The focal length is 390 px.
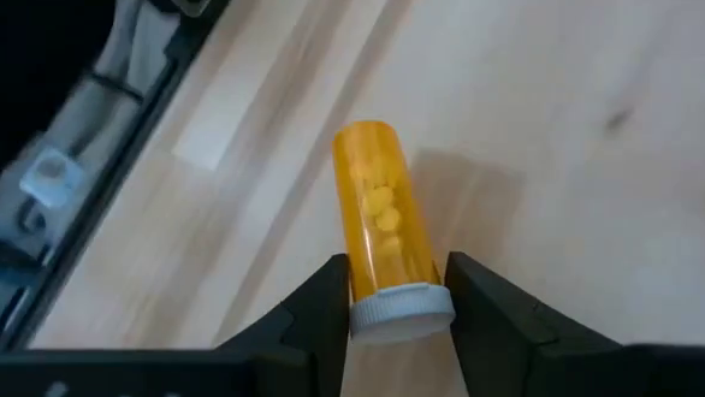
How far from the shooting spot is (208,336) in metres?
0.148

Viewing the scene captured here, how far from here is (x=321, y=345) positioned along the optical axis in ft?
0.225

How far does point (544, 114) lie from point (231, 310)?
0.131m

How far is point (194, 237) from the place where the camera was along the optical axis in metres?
0.169

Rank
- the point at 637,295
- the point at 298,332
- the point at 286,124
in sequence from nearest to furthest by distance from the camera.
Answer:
the point at 298,332
the point at 637,295
the point at 286,124

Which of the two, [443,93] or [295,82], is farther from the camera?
[295,82]

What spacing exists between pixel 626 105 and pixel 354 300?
101mm

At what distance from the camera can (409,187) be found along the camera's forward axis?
4.36 inches

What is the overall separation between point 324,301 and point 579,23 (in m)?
0.129

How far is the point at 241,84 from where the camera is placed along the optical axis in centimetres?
19.2

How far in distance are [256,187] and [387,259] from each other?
0.288 feet

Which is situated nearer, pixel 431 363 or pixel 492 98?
pixel 431 363

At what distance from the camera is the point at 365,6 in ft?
0.580

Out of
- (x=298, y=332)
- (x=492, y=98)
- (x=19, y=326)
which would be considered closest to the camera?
(x=298, y=332)

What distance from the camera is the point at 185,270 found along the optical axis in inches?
6.46

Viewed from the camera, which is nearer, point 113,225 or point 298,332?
point 298,332

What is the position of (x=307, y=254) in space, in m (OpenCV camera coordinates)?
(-0.016, 0.021, 0.143)

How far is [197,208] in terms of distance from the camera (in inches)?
6.84

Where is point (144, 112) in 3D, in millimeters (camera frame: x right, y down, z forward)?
(-111, -46, 211)

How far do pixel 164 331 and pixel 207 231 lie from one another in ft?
0.142

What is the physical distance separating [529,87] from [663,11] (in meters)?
0.046

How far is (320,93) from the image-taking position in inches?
6.65

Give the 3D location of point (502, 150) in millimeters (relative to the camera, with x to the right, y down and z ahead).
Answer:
(49, -16, 128)
